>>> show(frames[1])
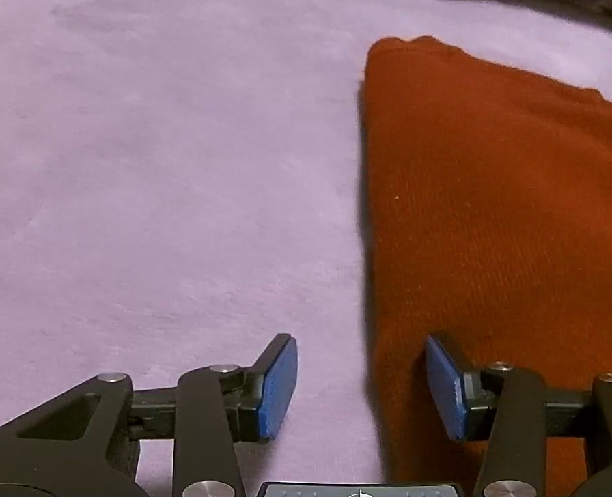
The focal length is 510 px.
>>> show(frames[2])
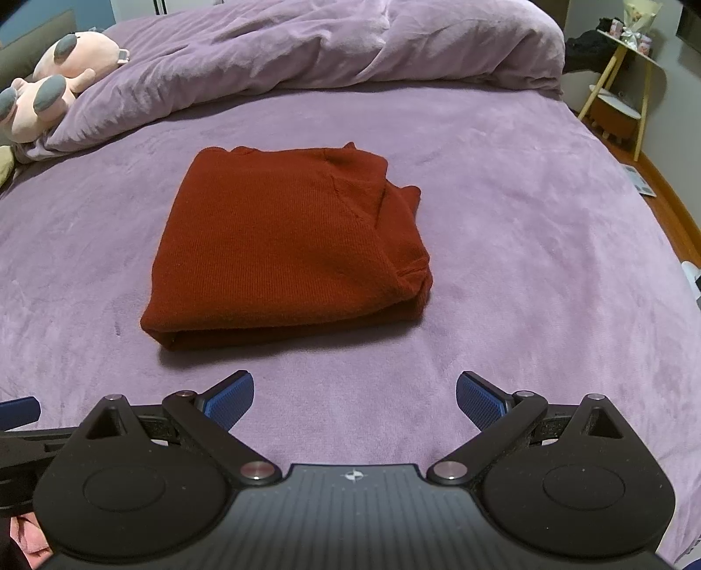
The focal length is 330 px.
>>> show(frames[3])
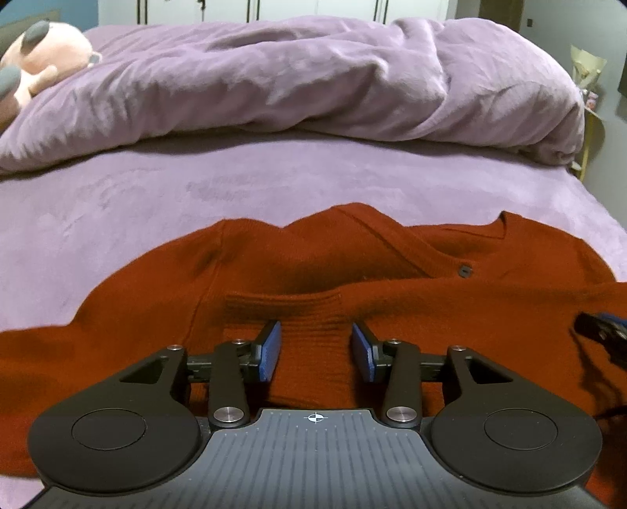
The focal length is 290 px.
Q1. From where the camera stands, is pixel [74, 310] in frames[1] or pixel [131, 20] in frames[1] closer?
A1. pixel [74, 310] in frames[1]

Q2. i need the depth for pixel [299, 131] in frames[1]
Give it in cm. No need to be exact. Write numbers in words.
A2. twenty-six centimetres

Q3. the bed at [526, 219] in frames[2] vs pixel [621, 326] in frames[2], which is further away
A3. the bed at [526, 219] in frames[2]

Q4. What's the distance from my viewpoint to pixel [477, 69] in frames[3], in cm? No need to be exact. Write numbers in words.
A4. thirty-three centimetres

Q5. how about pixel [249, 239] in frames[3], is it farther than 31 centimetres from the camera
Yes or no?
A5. no

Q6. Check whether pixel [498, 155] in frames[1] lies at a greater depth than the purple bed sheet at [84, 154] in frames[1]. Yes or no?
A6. no

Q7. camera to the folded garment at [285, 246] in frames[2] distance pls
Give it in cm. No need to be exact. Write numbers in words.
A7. twenty-four centimetres

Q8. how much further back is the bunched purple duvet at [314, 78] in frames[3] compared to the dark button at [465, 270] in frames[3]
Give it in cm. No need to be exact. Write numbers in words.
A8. twelve centimetres

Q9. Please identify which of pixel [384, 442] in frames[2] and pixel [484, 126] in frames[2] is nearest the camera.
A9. pixel [384, 442] in frames[2]

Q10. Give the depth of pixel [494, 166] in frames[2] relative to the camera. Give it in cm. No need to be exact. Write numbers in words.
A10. thirty-eight centimetres

